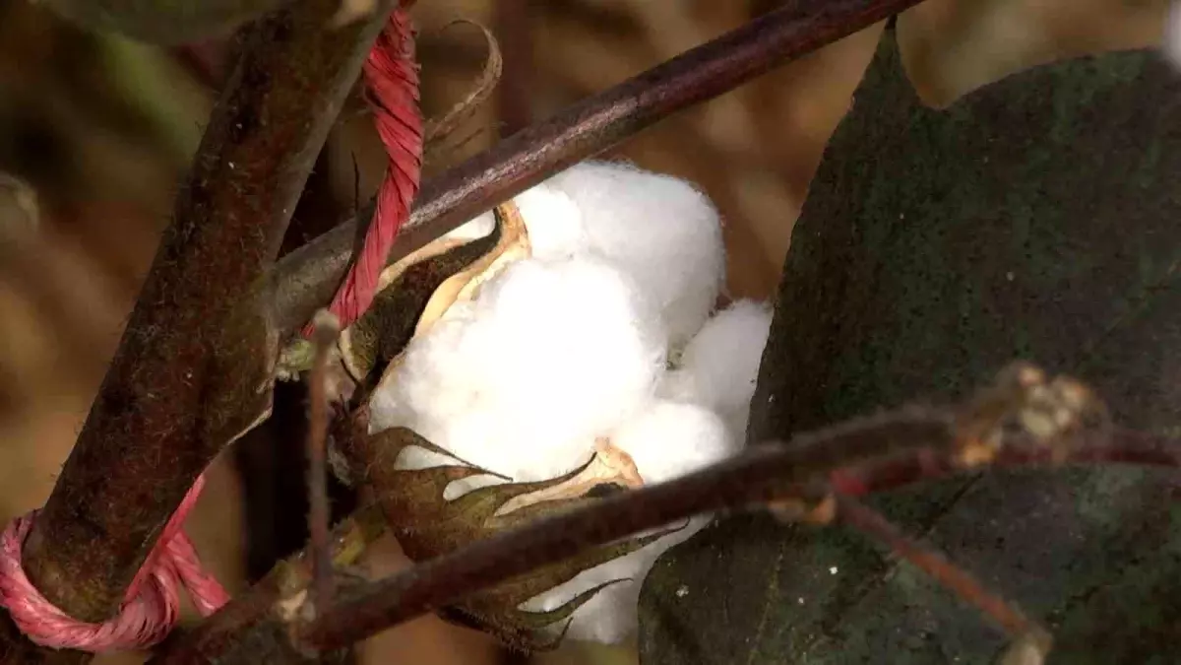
Q1. what is distance of the dried boll husk seen at (x=430, y=483) to the camera
A1. The dried boll husk seen at (x=430, y=483) lies at roughly 21.6 cm from the camera.

Q2. does the pink twine seen at (x=401, y=169) sit closer to the lens than the white cotton fiber seen at (x=529, y=369) does
Write 1 for yes and 0 for no.
A2. 1

Q3. In terms of distance to the camera, which is greater: the surface at (x=927, y=380) or the thin twig seen at (x=319, y=459)?
A3. Out of the surface at (x=927, y=380) and the thin twig seen at (x=319, y=459), the one further from the camera is the surface at (x=927, y=380).

Q4. What depth would a depth sensor at the camera report for the surface at (x=173, y=411)?
A4. Relative to the camera, the surface at (x=173, y=411) sits at a depth of 19.3 cm.

Q5. What's the depth to the surface at (x=403, y=398)?
A5. The depth of the surface at (x=403, y=398) is 22.8 cm.

Q6. Distance from the thin twig seen at (x=319, y=459) to the dried boll husk seen at (x=430, y=483)?
A6. The distance of the dried boll husk seen at (x=430, y=483) from the thin twig seen at (x=319, y=459) is about 4.5 cm.

Q7. Length of the straight line joining the pink twine seen at (x=401, y=169) and the white cotton fiber seen at (x=529, y=369)?
A7. Measured in 3D, the distance from the pink twine seen at (x=401, y=169) to the white cotton fiber seen at (x=529, y=369) is 4.3 cm.

Q8. I want to know how far the surface at (x=3, y=146) is from the camera.
A8. The estimated depth of the surface at (x=3, y=146) from the camera is 30.0 cm.

